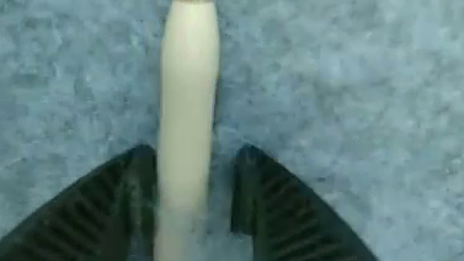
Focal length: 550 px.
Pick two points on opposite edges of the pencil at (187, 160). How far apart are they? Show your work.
Actual size ≈ 1.1 cm
Endpoints: (156, 159), (209, 162)
Size in pixels = √((209 - 156)² + (162 - 159)²) = 53 px
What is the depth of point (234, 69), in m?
0.11
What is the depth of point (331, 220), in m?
0.10
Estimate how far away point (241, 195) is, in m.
0.11
